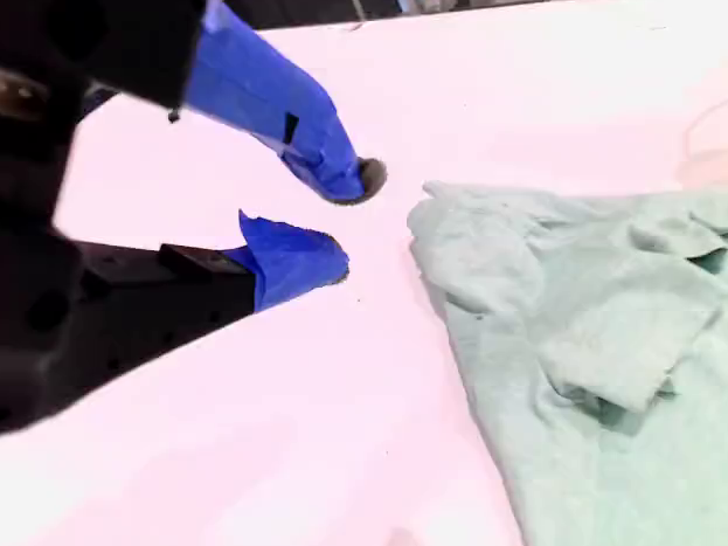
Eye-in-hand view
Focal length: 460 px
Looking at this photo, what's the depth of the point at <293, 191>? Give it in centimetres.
Approximately 30.5 centimetres.
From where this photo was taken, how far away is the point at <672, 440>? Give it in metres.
Estimated at 0.140 metres.
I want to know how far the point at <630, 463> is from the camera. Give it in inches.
That's 5.6 inches.
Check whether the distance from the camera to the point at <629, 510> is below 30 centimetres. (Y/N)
Y
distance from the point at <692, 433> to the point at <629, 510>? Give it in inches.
About 1.2 inches, straight-line.
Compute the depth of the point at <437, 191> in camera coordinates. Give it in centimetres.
Approximately 22.6 centimetres.
